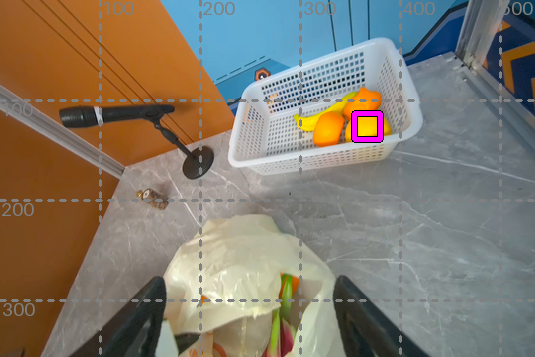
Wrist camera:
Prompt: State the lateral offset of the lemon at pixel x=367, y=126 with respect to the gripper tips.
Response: Right: 21.8 cm.

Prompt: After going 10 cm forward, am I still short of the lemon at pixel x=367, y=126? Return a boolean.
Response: True

